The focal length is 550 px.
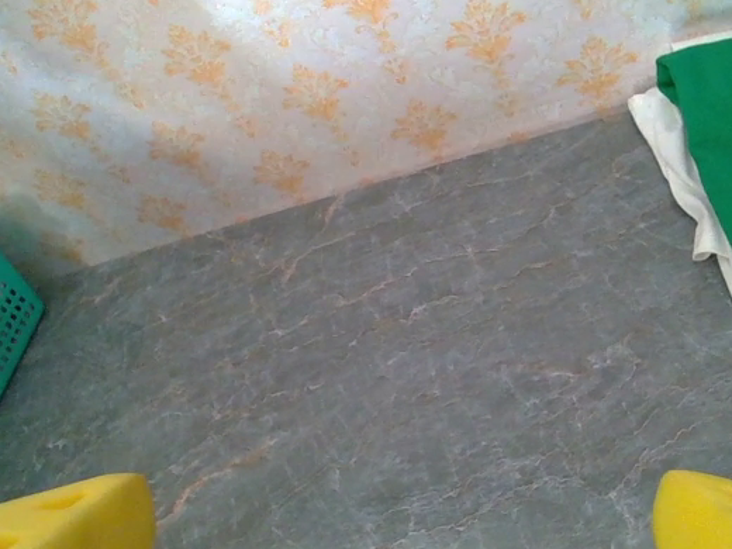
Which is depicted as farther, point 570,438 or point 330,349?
point 330,349

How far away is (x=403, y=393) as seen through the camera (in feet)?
1.213

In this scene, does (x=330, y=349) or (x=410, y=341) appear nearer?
(x=410, y=341)

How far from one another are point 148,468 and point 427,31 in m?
0.393

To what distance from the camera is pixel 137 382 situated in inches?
19.52

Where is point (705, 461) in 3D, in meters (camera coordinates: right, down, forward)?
(0.175, 0.096, 0.268)

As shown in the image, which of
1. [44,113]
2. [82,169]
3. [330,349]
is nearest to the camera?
[330,349]

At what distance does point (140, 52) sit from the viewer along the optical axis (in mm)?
436

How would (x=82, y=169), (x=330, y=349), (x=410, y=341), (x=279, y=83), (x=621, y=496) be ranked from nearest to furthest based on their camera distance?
1. (x=621, y=496)
2. (x=410, y=341)
3. (x=330, y=349)
4. (x=279, y=83)
5. (x=82, y=169)

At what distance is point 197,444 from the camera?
424mm

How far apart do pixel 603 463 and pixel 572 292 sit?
0.115 meters

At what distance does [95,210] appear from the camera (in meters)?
0.578

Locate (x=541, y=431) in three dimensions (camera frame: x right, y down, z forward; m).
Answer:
(0.103, 0.092, 0.314)

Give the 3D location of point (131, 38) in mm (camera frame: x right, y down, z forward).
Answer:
(-176, -177, 428)

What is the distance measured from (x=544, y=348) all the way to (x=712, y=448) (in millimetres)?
108

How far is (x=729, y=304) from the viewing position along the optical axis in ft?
1.008

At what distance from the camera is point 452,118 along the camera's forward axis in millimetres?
465

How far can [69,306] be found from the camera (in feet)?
2.025

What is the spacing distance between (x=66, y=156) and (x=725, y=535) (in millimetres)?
576

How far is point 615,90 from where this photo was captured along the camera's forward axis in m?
0.432

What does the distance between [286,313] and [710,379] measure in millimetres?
311

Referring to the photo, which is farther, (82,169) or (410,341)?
(82,169)

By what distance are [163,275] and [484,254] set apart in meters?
0.338
